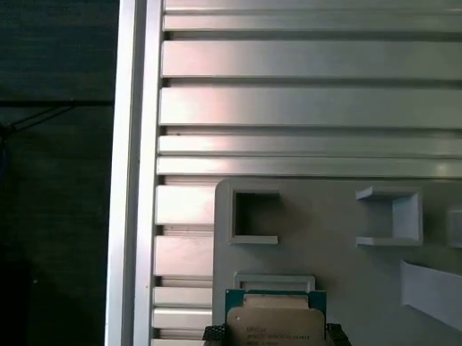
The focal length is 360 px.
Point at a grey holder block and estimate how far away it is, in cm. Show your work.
Location: (403, 229)
Edges: (389, 187), (389, 245)
Apparent size = 245 - 187 = 58 px
Real size ~ 3.8 cm
Distance = focal length * real size / apparent size = 360 * 3.8 / 58 = 23.6 cm
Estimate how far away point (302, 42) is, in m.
0.29
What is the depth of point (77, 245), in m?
1.13
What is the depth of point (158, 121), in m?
0.29
